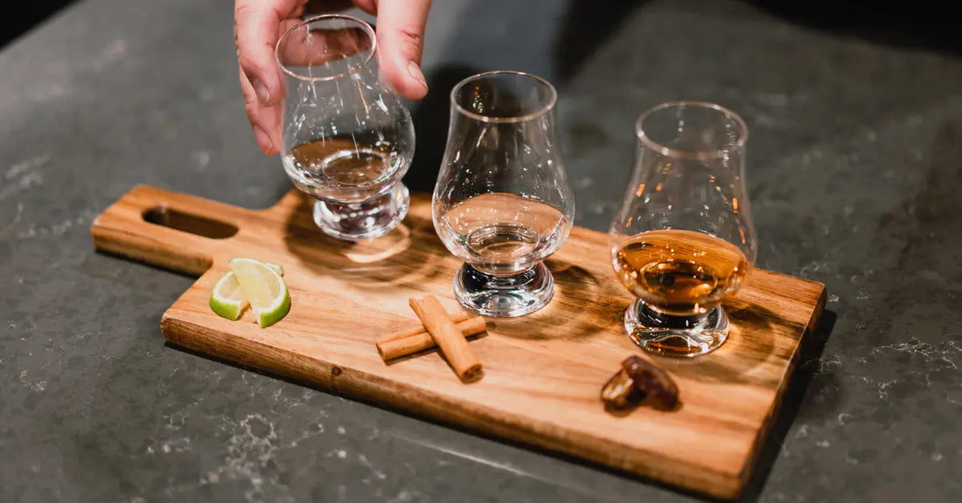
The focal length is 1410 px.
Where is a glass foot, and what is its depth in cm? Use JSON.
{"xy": [675, 330], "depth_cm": 65.8}
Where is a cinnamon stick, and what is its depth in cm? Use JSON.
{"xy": [423, 338], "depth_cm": 65.7}
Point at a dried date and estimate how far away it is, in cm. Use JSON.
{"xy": [640, 386], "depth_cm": 61.8}
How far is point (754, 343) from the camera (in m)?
0.655
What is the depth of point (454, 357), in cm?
64.3
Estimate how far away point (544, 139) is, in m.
0.651
